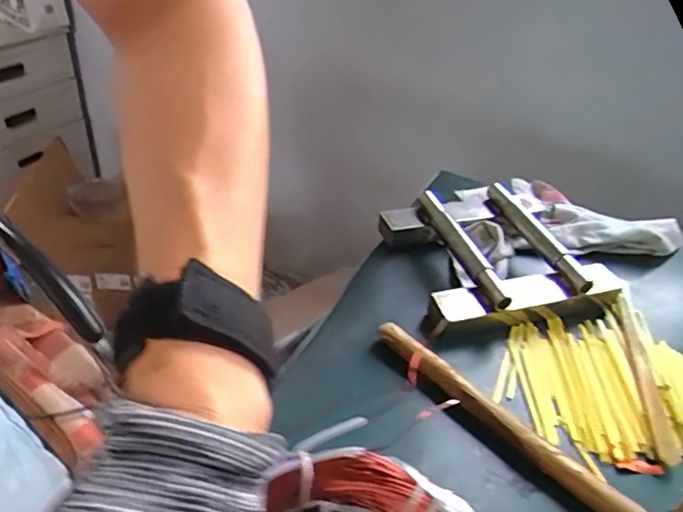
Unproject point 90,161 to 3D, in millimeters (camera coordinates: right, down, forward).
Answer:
(-746, -282, 1645)

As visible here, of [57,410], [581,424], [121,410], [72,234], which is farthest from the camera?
[72,234]

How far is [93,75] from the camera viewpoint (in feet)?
5.01

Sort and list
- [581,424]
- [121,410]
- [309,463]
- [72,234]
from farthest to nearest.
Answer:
[72,234]
[581,424]
[309,463]
[121,410]

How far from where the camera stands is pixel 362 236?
58.66 inches

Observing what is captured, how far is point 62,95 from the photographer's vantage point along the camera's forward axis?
4.930 feet

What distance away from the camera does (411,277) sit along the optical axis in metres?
0.59

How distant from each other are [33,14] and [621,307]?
4.762 ft

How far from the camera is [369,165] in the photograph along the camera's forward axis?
1.42 metres

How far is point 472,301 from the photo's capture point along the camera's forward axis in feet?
1.77

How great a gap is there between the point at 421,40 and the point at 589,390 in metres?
0.52

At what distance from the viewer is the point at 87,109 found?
1586 millimetres

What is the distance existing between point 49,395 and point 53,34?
1.15 meters

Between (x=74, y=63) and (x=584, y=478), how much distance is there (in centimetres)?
158.0

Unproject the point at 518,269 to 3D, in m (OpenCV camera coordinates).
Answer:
(0.209, 0.016, 0.651)

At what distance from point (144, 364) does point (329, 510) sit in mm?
104

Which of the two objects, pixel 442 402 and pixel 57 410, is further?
pixel 57 410

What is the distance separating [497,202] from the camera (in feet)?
2.17

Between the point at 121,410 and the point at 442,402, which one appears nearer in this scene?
the point at 121,410

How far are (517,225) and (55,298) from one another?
54.4cm

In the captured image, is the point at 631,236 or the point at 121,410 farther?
the point at 631,236

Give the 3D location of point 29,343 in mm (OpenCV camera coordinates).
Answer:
(-432, 121, 767)

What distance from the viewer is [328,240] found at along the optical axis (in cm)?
158.5
